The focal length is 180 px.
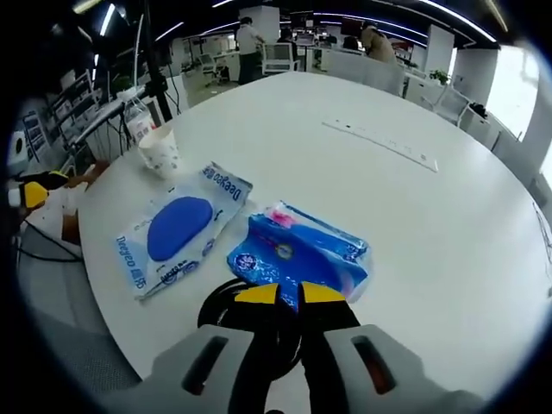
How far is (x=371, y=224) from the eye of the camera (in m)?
0.22

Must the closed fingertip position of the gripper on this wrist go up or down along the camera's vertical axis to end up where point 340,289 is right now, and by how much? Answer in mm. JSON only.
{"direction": "down", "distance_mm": 28}

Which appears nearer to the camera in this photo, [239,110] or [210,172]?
[210,172]

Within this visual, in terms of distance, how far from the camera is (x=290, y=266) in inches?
7.07

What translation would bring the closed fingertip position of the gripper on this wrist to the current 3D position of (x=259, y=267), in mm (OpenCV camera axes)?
(-37, 13, 55)

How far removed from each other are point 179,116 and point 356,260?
2.081 ft

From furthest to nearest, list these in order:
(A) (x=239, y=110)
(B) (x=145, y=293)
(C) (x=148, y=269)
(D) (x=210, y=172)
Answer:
(A) (x=239, y=110), (D) (x=210, y=172), (C) (x=148, y=269), (B) (x=145, y=293)

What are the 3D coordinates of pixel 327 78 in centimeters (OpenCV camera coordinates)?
(21.7, -62.1, 74.8)

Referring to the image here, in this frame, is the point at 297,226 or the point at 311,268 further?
the point at 297,226

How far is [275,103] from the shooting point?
0.49m

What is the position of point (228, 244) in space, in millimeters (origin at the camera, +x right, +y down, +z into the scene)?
(-67, 50, 208)

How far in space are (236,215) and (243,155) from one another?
13.3cm

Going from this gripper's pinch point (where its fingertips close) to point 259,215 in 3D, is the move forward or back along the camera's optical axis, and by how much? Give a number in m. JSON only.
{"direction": "forward", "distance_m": 0.064}

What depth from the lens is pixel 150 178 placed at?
0.954 ft

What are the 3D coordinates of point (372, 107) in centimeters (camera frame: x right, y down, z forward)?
(29.6, -32.0, 50.3)

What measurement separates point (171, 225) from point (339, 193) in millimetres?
241

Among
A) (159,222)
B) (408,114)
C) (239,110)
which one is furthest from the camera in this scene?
(408,114)

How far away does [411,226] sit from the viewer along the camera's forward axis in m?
0.22

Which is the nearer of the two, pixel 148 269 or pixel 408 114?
pixel 148 269

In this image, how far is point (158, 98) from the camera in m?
0.48

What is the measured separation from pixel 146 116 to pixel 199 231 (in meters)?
0.25

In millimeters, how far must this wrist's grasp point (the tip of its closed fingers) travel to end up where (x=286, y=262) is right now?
56

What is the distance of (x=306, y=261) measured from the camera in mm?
177

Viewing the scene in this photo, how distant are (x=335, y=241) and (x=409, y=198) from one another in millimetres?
162

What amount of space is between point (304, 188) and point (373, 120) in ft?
1.13

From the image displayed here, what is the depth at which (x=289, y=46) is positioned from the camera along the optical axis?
199.2 cm

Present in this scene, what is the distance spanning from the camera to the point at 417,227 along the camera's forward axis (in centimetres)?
21.6
